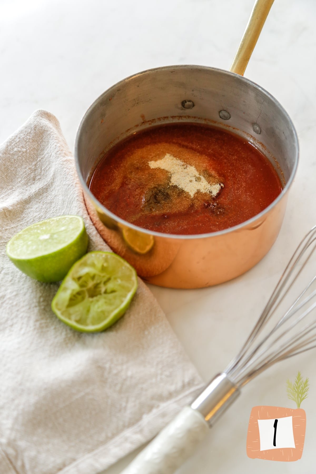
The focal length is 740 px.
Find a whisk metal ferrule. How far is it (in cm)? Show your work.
Location: (216, 398)
Edge pixels: (202, 415), (230, 379)
Apparent size = √((230 - 202)² + (415 - 379)²) = 46 px
True size ≈ 2.5 cm
Distance = focal length × true size / apparent size = 740 × 2.5 / 46 = 40.2 cm
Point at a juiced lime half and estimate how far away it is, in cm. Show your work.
Location: (95, 292)
Edge pixels: (64, 322), (126, 262)
Apparent size = √((126 - 64)² + (322 - 262)²) = 86 px
True size ≈ 5.1 cm
Distance = focal length × true size / apparent size = 740 × 5.1 / 86 = 43.9 cm
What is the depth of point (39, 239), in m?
0.46
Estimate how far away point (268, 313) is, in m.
0.46
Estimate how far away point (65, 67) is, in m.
0.62
